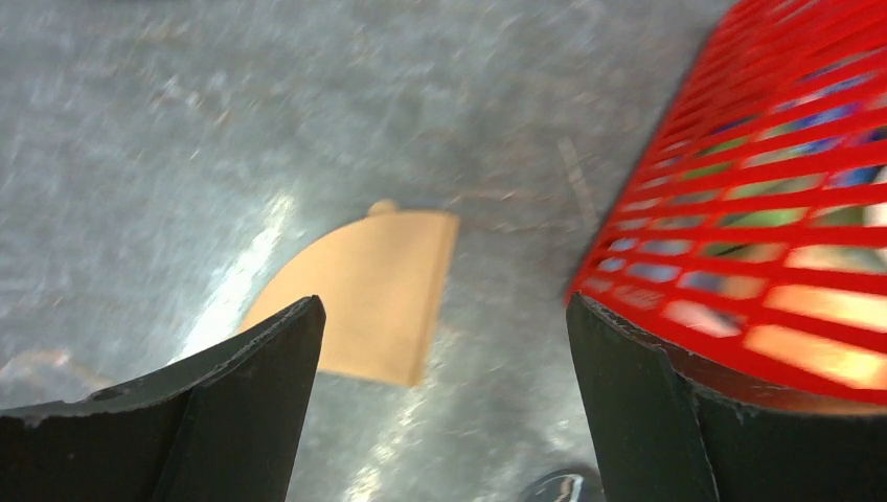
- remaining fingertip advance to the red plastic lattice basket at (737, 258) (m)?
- Approx. 0.028 meters.
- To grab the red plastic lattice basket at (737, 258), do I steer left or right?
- Right.
